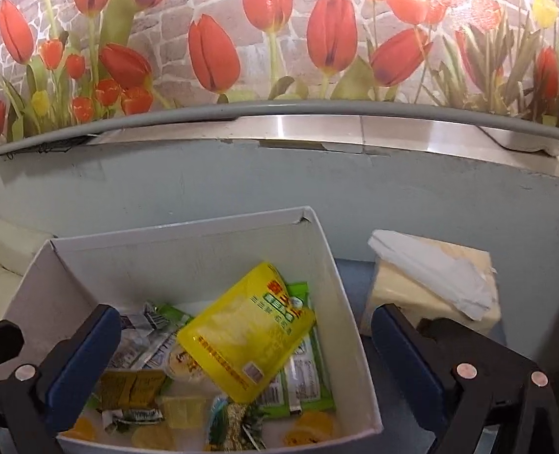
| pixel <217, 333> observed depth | 9.5 in |
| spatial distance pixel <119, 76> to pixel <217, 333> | 14.0 in |
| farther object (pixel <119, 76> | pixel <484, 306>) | Pixel <119, 76> |
